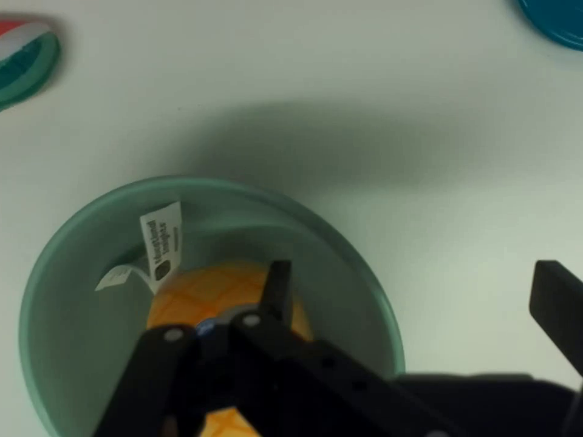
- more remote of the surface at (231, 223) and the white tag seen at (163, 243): the surface at (231, 223)
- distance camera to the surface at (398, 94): 0.23 m
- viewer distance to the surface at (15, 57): 0.23 m
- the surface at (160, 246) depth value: 0.22 m
